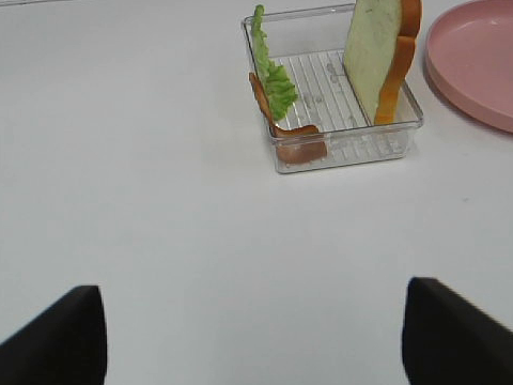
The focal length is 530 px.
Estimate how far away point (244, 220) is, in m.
0.443
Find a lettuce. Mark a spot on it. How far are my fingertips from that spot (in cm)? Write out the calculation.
Where the fingertips would meet: at (250, 318), depth: about 12.1 cm
Lettuce: at (279, 90), depth: about 53.9 cm
Forward = object depth - fingertip depth = 53.9 - 12.1 = 41.8 cm
Right of the fingertips: about 3.0 cm
Down from the fingertips: about -12.3 cm
Total distance = sqrt(forward^2 + right^2 + down^2) = sqrt(41.8^2 + 3.0^2 + (-12.3)^2) = 43.7 cm
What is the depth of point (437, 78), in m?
0.528
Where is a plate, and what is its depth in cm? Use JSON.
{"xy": [510, 59], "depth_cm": 56.6}
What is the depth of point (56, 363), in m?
0.093
